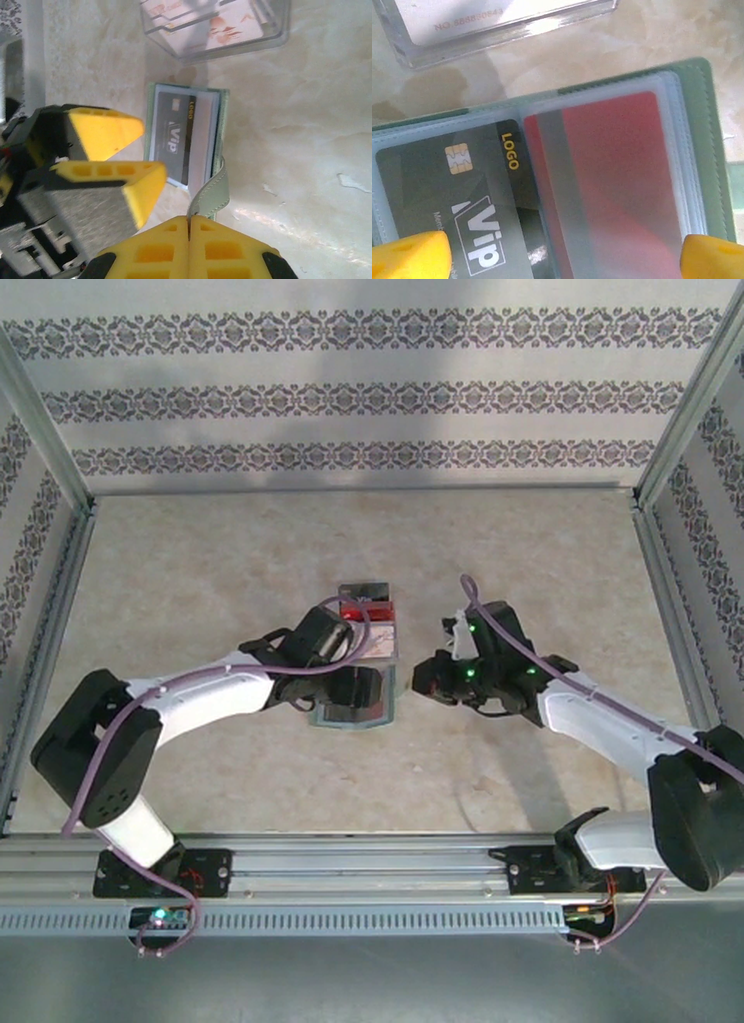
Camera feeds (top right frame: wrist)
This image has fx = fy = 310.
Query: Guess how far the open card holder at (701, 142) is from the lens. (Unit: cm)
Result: 10.9 cm.
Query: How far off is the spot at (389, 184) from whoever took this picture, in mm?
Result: 113 mm.
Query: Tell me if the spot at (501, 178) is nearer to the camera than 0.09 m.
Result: No.
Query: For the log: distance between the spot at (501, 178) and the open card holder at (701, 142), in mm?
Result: 78 mm.
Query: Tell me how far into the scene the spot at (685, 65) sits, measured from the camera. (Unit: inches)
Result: 4.2 in.
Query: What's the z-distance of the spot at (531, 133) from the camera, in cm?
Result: 12.7 cm.
